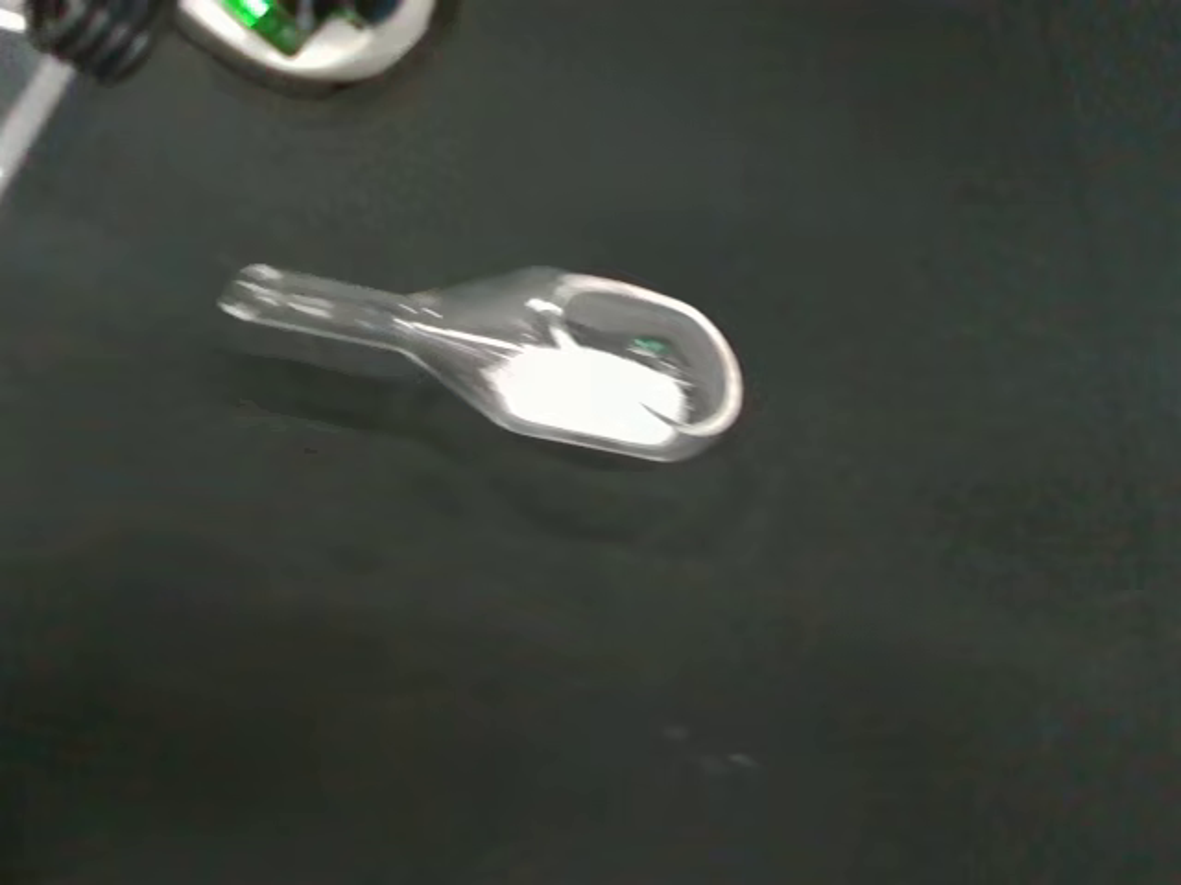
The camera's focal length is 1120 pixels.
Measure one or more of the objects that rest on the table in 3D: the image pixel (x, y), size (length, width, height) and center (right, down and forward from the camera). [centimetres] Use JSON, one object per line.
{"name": "clear glass bottle", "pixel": [543, 353], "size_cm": [10.7, 2.7, 2.9], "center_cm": [-2.1, -2.1, 23.4]}

